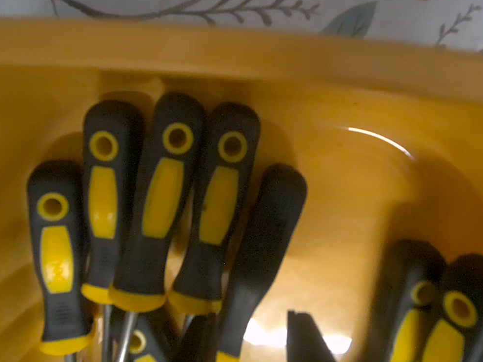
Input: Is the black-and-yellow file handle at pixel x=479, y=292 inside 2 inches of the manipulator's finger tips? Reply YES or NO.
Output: NO
